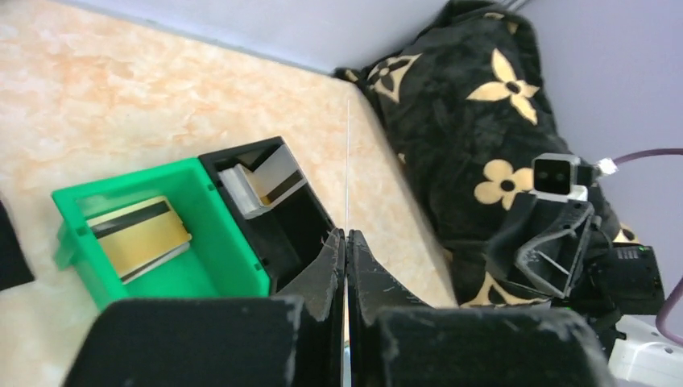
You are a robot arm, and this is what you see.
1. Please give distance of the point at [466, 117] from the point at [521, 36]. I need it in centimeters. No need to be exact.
23 centimetres
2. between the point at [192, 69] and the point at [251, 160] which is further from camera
The point at [192, 69]
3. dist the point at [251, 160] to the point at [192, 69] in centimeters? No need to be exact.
19 centimetres
